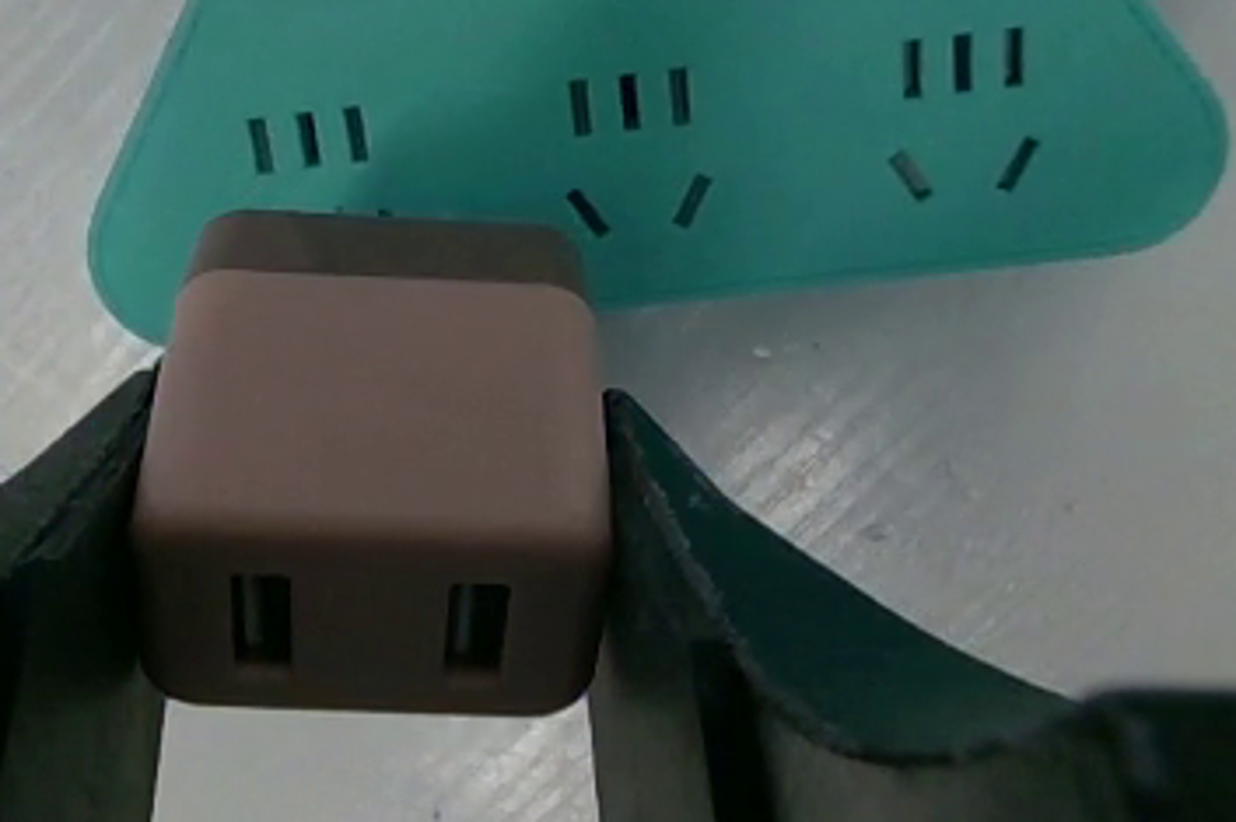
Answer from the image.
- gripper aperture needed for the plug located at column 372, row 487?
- 3.8 cm
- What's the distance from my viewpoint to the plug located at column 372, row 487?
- 10.9 cm
